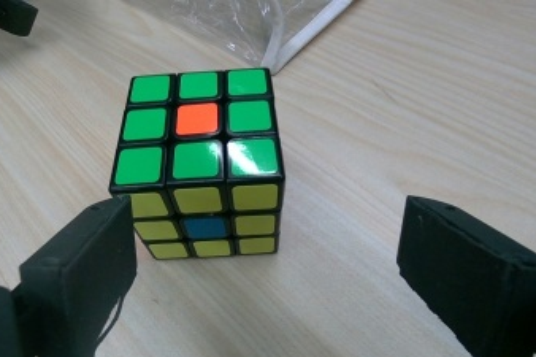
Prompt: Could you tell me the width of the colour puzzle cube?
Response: roughly 5.5 centimetres

